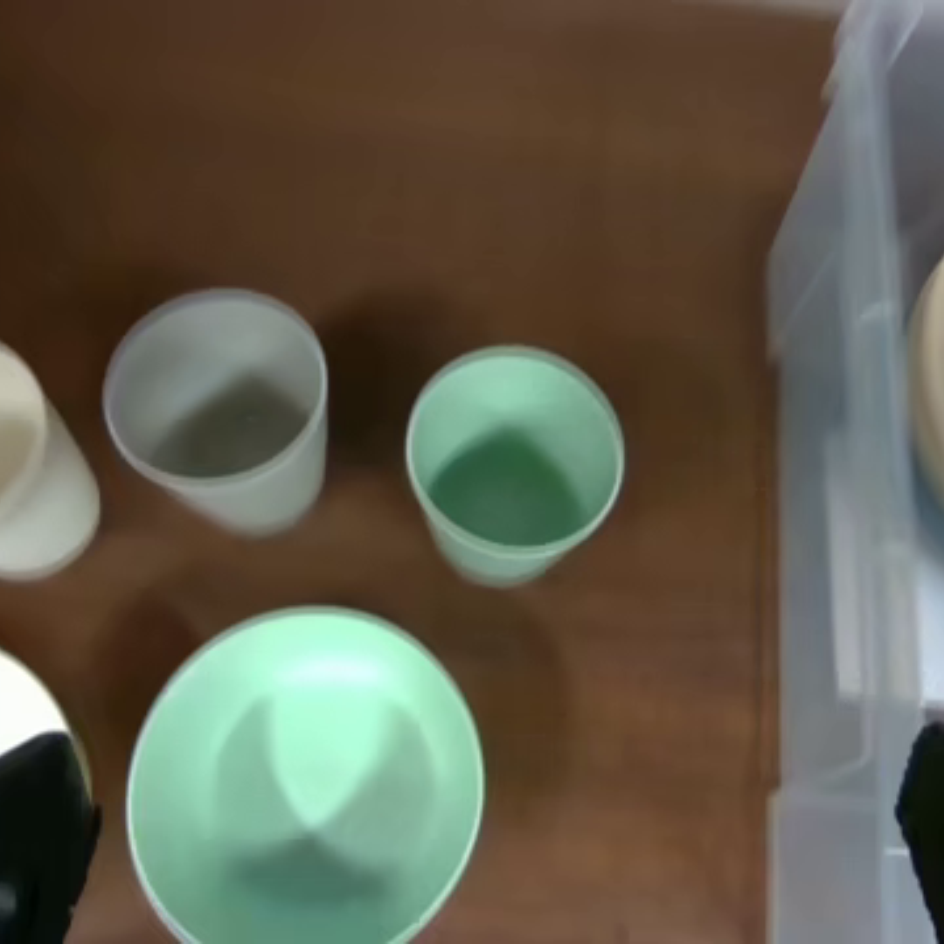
Query: Would a coin placed midway between the white cup at (216, 402) and the mint cup at (512, 444) be on the right of the mint cup at (512, 444) in the photo?
Result: no
Query: Measuring sideways from the white cup at (216, 402), which edge of the frame, left or right, could a ruler reach only in the longest distance?
Result: right
